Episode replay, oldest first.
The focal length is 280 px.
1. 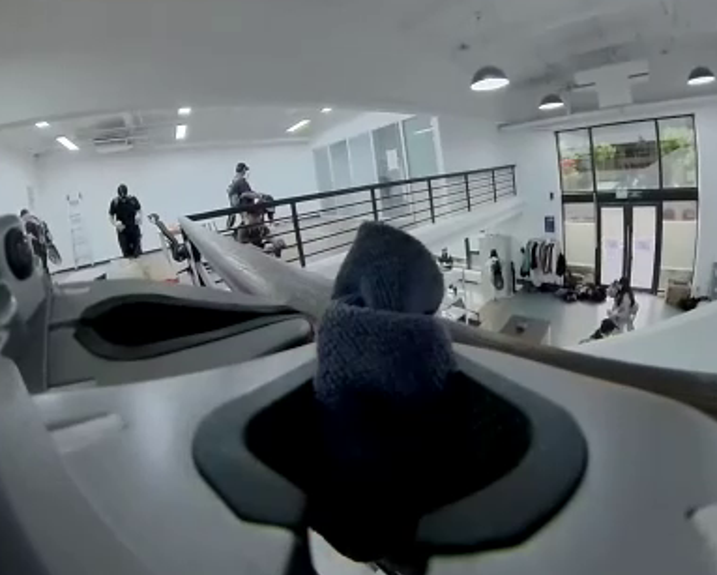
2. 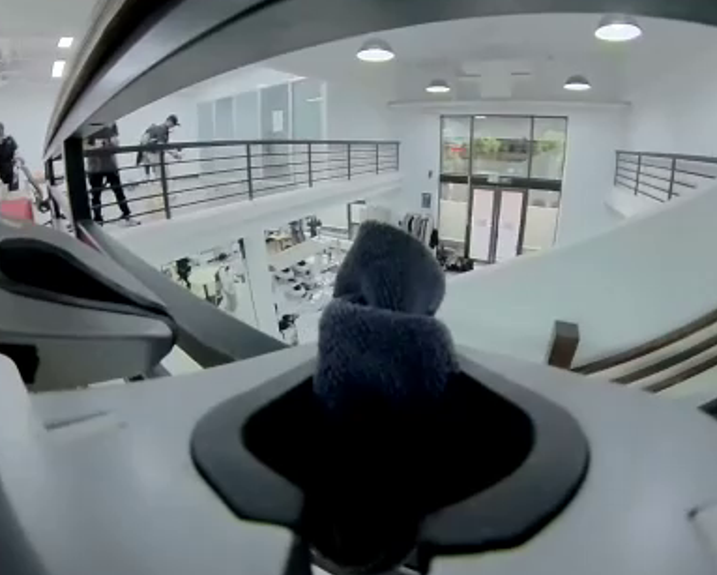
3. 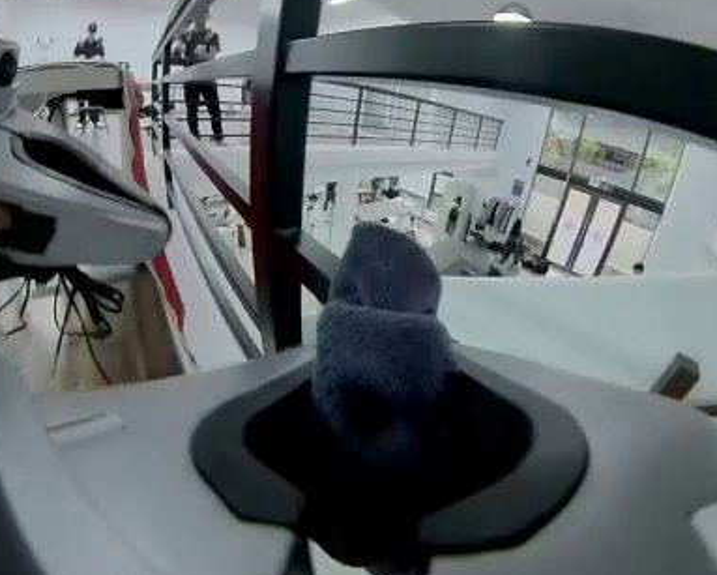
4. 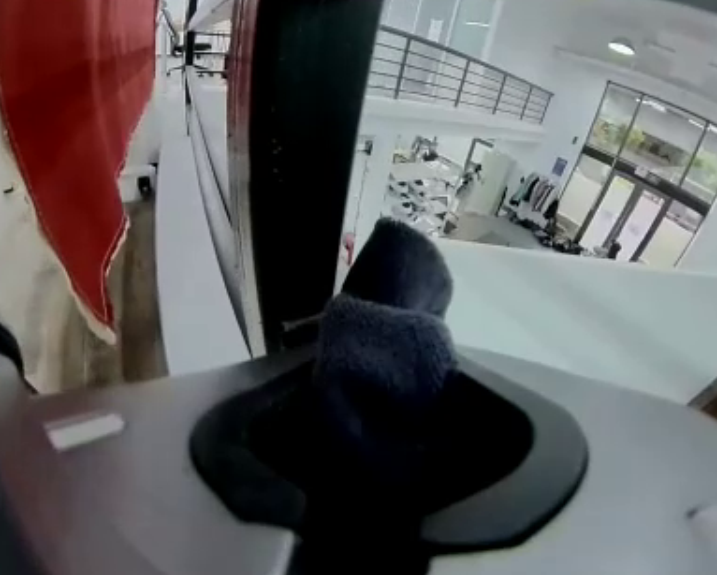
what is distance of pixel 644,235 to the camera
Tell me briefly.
Pixel 644,235 sits about 4.64 meters away.
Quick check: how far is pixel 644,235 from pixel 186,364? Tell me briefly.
8.15 meters
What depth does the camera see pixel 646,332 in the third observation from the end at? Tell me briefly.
1.14 meters.
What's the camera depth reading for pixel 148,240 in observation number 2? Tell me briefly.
I'd estimate 2.71 meters.
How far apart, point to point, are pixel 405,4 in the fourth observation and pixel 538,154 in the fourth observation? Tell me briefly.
About 4.99 meters, straight-line.
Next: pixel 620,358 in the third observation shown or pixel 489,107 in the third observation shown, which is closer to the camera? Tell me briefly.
Pixel 620,358 in the third observation shown is closer.
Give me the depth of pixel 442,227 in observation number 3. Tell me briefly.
Depth: 7.92 meters.
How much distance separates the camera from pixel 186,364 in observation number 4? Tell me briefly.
I'd estimate 0.47 meters.
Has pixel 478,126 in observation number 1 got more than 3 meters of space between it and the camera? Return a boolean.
true
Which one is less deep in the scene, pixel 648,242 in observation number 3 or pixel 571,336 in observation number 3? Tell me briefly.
It looks like pixel 571,336 in observation number 3 is nearer.
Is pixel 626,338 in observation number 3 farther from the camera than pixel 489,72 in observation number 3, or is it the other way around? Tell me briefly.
Probably pixel 626,338 in observation number 3.
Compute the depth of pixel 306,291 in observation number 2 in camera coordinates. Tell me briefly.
About 5.52 meters from the camera.
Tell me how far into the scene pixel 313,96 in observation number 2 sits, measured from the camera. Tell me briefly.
I'd say 4.72 meters.
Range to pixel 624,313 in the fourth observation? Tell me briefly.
Pixel 624,313 in the fourth observation sits about 1.09 meters away.
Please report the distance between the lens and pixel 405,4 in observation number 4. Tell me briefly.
The depth is 4.01 meters.
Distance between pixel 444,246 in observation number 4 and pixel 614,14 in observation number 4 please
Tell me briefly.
It's about 6.10 meters.
